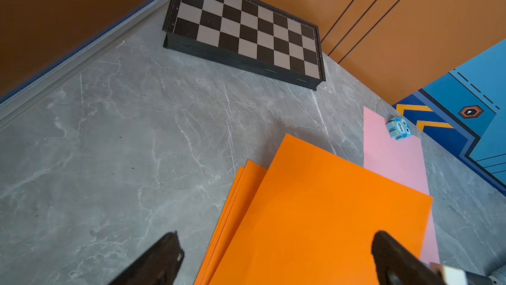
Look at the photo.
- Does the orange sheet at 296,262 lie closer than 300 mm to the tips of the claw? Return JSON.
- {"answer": true}
